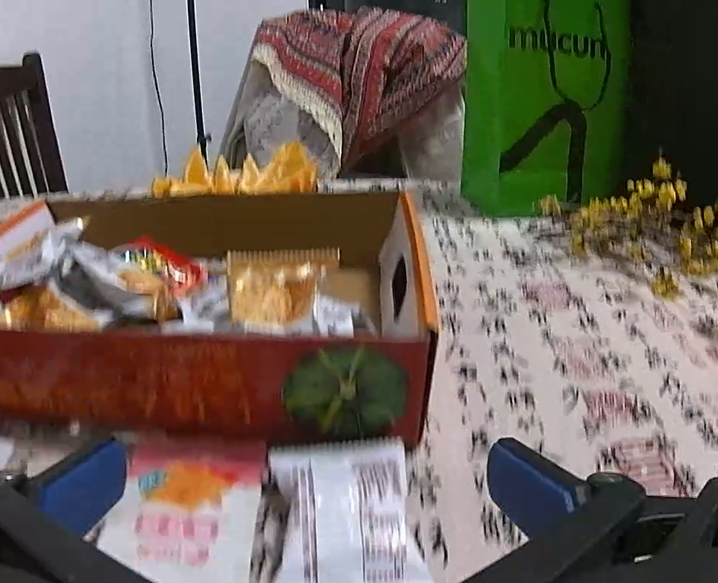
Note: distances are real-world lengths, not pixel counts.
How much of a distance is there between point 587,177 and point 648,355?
12.27 inches

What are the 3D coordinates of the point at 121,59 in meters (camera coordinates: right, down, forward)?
(-0.775, -0.785, 1.613)

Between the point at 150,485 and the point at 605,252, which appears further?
the point at 605,252

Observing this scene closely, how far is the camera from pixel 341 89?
1.132m

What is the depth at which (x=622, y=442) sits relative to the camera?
0.277 meters

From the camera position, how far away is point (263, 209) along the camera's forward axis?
45.1cm

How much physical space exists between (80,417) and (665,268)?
0.513m

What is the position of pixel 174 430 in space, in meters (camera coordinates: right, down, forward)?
(-0.097, 0.073, 0.274)

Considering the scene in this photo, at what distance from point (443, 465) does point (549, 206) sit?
0.305 m

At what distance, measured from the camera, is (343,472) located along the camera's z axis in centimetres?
23.7

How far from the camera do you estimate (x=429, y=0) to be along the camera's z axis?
1899mm

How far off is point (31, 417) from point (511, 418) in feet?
0.906

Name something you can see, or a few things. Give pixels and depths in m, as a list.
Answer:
- yellow flower sprigs [680,235]: 0.472 m

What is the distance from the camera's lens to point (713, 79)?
475mm

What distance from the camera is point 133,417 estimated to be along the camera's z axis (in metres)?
0.271

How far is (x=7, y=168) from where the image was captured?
1001mm

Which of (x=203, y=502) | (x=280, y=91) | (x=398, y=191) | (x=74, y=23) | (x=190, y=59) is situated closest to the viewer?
(x=203, y=502)

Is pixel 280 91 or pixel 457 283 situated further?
pixel 280 91
